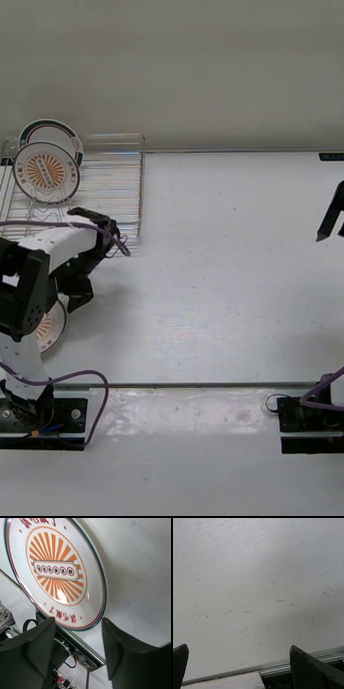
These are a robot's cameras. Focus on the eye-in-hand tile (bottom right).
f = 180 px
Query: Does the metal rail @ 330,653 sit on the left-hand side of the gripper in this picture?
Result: No.
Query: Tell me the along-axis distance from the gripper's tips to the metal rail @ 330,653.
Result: 13.6 cm.
